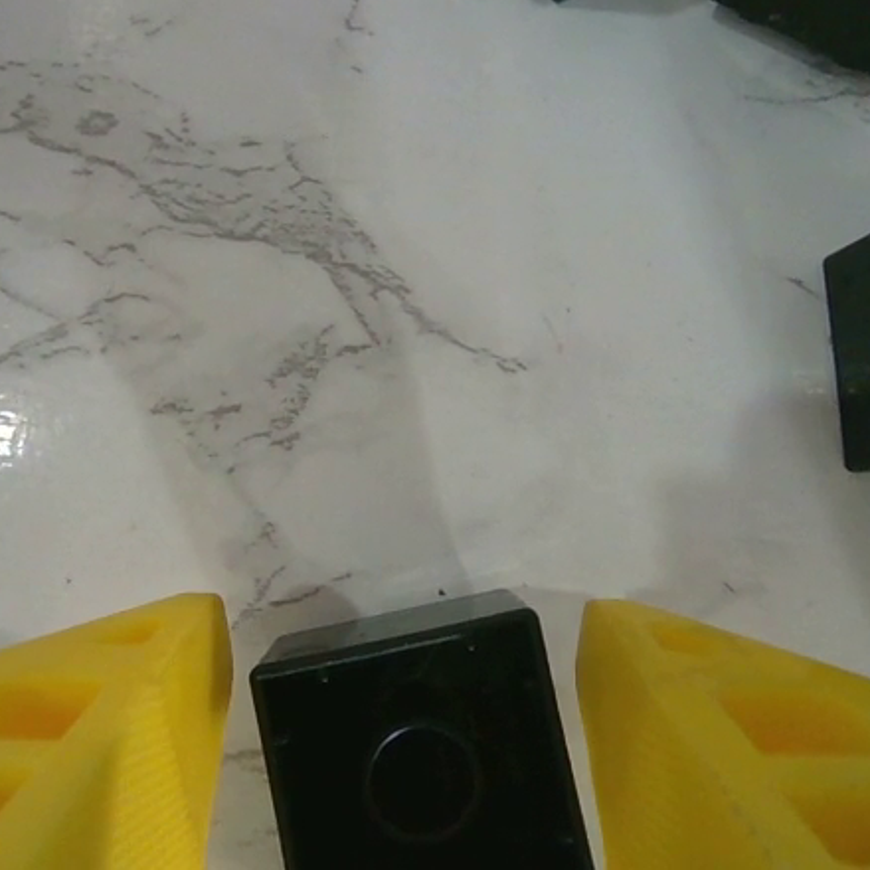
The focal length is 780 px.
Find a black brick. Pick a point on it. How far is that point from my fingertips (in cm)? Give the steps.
Where the fingertips would meet: pixel (402, 633), depth: about 9.5 cm
Black brick: pixel (418, 732), depth: about 8.0 cm
Forward = object depth - fingertip depth = 8.0 - 9.5 = -1.5 cm
Right of the fingertips: about 0.1 cm
Down from the fingertips: about 0.6 cm
Total distance = sqrt(forward^2 + right^2 + down^2) = sqrt((-1.5)^2 + 0.1^2 + 0.6^2) = 1.6 cm
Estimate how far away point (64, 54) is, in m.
0.115
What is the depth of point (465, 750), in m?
0.080
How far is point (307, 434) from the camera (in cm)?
10.9
